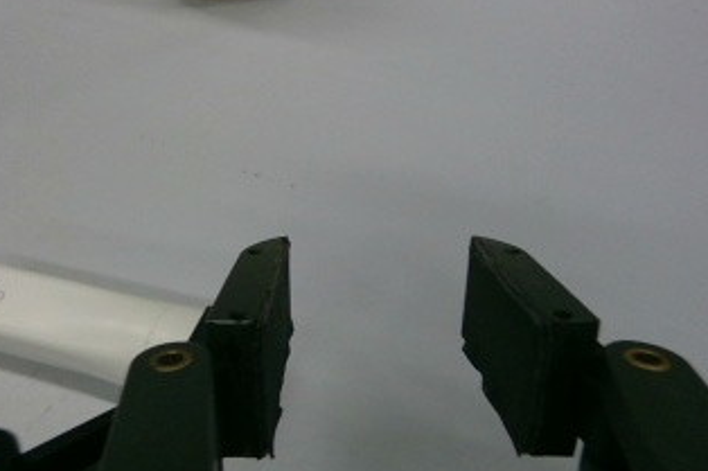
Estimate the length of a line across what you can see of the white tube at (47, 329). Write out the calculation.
Actual size ≈ 2.2 cm
Edge pixels: (41, 361), (59, 280)
Apparent size = √((59 - 41)² + (361 - 280)²) = 83 px
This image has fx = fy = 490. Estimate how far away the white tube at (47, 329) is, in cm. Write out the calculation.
Depth = focal length × actual size / apparent size = 490 × 2.2 / 83 = 13.0 cm
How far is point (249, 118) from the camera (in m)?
0.200
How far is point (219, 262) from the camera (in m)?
0.159
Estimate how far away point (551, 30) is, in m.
0.240
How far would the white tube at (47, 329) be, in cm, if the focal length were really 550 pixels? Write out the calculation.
Depth = focal length × actual size / apparent size = 550 × 2.2 / 83 = 14.6 cm
